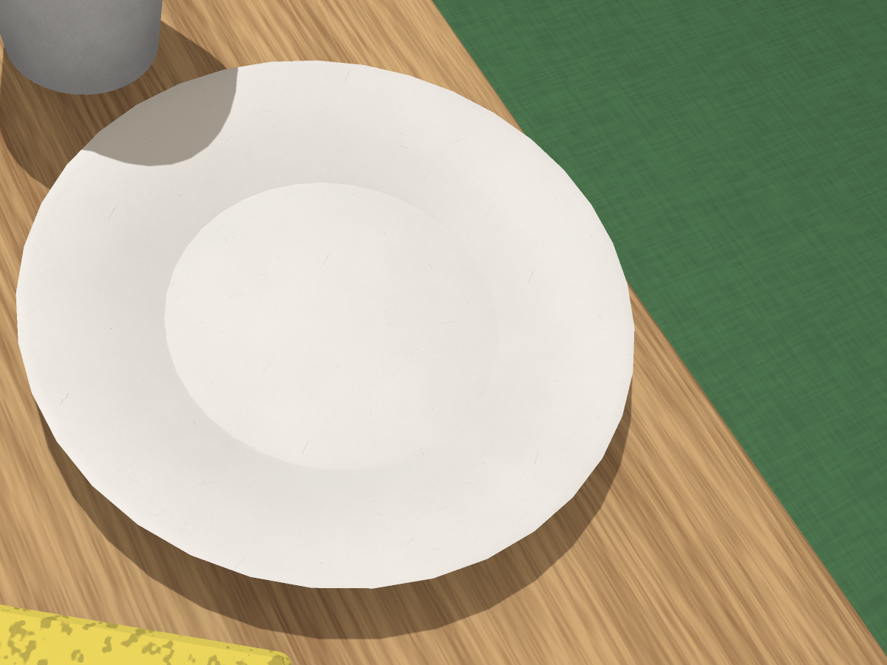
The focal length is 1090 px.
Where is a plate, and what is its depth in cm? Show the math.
Pixel: (325, 324)
Opposite edges: (17, 324), (633, 324)
Span in the image = 633 - 17 = 616 px
Actual span ≈ 17.2 cm
Distance from the camera = focal length × actual span / span in the image = 1090 × 17.2 / 616 = 30.4 cm
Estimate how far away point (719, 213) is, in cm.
140.4
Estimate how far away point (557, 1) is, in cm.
154.8
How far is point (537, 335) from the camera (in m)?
0.327
